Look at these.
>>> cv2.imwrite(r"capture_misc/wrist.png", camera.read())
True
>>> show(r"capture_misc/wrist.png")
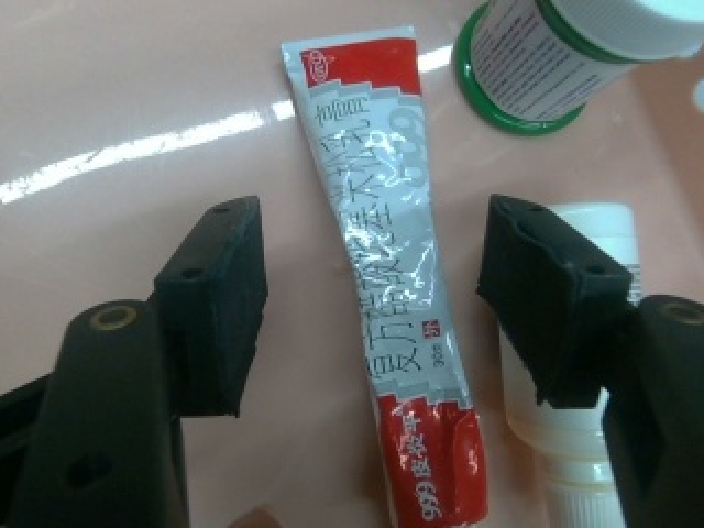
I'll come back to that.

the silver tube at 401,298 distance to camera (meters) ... 0.105
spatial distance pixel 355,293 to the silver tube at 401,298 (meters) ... 0.018
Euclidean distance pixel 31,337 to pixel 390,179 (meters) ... 0.090
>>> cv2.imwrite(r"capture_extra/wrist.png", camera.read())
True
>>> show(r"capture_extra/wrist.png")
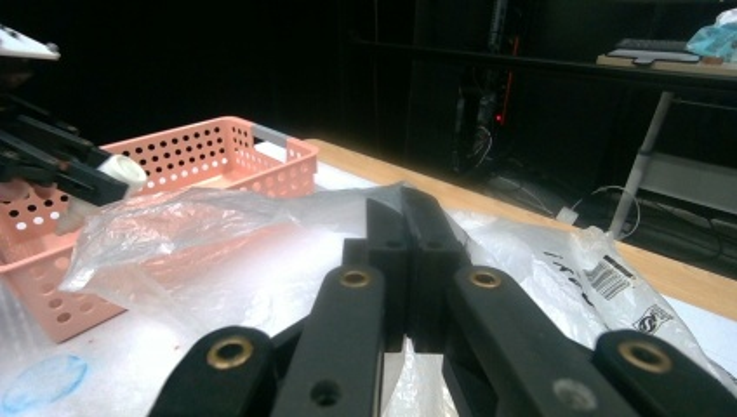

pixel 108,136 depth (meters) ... 0.978
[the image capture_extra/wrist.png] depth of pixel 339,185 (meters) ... 0.524
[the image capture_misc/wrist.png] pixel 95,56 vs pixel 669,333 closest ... pixel 669,333
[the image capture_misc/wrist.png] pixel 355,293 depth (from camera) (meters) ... 0.120
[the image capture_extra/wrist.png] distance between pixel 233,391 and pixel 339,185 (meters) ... 0.479
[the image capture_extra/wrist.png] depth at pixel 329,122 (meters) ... 1.600
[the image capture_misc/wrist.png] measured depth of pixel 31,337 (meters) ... 0.109
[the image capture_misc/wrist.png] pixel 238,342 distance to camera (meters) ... 0.084
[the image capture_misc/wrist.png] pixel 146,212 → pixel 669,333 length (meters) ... 0.108
